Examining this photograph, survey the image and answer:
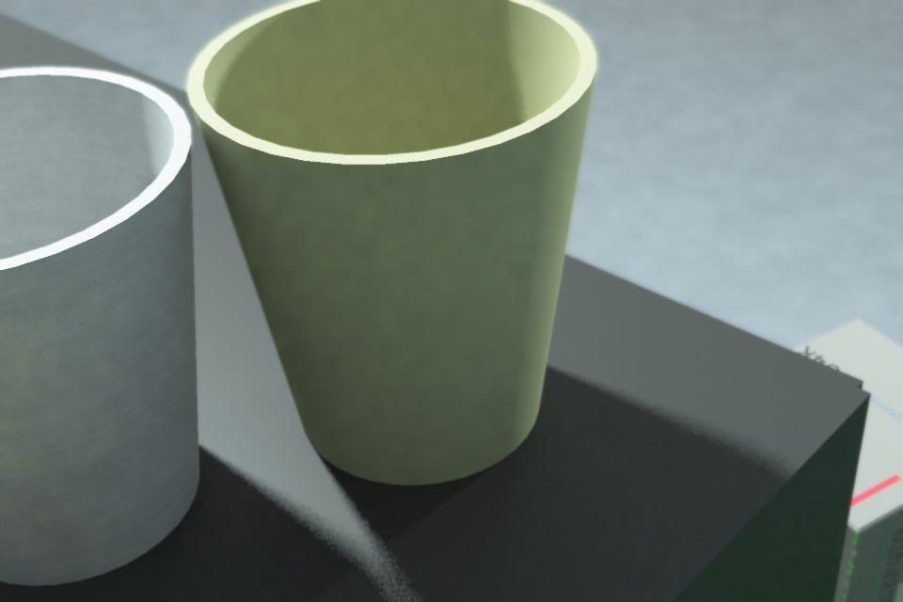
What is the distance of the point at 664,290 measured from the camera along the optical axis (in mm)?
1931

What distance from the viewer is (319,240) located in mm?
235

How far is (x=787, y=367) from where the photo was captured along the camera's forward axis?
1.001 ft

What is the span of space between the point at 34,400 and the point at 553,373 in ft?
0.41

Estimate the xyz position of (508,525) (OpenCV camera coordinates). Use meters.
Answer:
(0.012, 0.046, 0.268)

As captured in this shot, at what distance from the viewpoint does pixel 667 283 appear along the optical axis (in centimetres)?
194.5

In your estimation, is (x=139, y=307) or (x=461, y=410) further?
(x=461, y=410)

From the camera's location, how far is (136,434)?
246mm

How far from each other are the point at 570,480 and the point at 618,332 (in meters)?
0.05

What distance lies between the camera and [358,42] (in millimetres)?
285

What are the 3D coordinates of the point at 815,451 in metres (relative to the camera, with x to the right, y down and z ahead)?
(0.078, 0.032, 0.281)

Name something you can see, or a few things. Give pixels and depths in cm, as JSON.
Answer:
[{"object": "cup", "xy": [403, 243], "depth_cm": 23.2}]

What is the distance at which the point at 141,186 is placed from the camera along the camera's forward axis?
26.6 cm

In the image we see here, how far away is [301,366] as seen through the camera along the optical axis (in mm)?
266

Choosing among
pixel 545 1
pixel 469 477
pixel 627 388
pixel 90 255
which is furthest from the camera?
pixel 545 1

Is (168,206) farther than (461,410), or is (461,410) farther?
(461,410)

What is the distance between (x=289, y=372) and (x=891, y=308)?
172.6 cm

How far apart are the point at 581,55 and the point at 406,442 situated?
0.281 feet
